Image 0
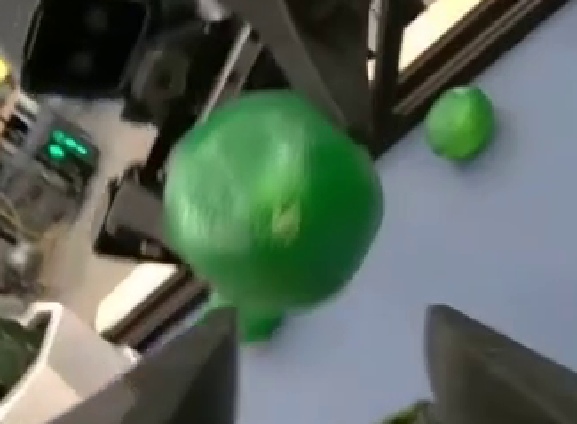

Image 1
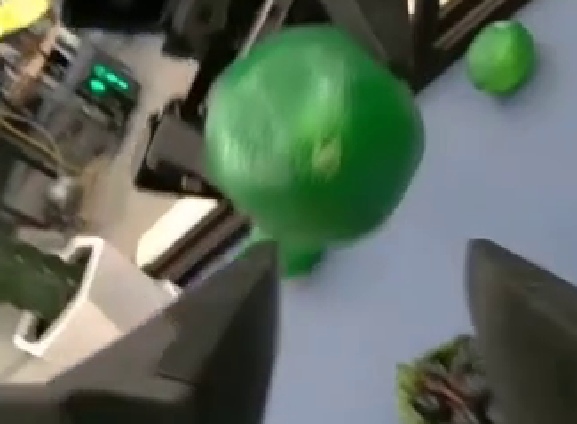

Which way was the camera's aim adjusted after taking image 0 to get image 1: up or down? Down.
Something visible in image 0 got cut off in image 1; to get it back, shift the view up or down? Up.
